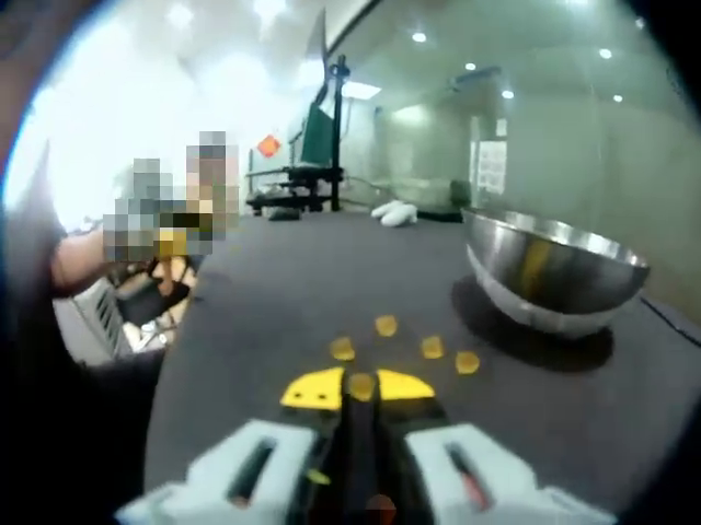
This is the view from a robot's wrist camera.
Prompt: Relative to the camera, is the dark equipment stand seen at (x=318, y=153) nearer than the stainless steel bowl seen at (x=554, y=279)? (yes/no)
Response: no

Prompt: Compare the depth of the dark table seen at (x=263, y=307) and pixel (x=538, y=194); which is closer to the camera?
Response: dark table seen at (x=263, y=307)

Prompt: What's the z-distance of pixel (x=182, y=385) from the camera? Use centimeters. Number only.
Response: 9.7

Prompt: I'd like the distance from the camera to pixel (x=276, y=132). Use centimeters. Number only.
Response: 251.1

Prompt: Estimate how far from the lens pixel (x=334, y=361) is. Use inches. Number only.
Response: 5.5

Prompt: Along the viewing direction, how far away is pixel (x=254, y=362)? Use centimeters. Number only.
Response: 13.1

